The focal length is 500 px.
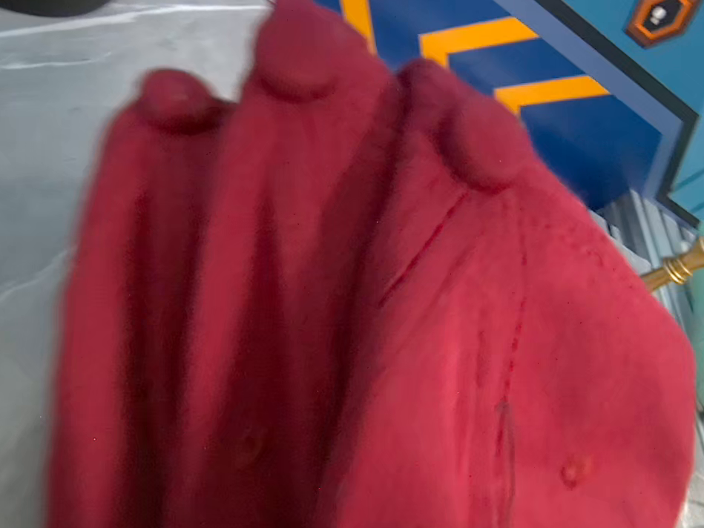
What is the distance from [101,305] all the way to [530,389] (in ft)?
0.263

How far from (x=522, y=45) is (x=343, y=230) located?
0.425m

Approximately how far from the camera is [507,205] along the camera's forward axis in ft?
0.289

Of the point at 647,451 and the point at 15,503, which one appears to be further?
the point at 15,503

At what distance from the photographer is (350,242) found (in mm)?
83

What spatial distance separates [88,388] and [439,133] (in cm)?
7.8

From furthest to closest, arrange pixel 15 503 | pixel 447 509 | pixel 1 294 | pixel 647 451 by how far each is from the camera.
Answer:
1. pixel 1 294
2. pixel 15 503
3. pixel 647 451
4. pixel 447 509

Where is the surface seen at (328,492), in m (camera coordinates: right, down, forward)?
(-0.004, 0.034, 0.077)

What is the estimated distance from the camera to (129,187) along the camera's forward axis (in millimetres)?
90

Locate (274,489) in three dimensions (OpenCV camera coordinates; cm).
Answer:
(-1.5, 3.9, 8.7)

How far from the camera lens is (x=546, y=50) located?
0.454 m

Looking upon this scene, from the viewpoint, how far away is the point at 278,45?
0.087 meters

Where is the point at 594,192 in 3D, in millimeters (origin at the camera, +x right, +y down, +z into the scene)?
(239, -64, 553)

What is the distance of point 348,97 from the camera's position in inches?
3.50

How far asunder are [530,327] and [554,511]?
0.037 meters

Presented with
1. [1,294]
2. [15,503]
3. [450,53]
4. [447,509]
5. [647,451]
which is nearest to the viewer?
[447,509]

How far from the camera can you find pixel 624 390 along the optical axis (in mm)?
102

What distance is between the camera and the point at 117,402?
0.295ft

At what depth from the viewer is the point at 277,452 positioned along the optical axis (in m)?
0.086

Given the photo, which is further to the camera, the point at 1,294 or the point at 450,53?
the point at 450,53

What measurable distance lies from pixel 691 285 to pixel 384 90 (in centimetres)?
48.4

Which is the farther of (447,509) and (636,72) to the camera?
(636,72)

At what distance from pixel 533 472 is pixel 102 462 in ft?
0.272
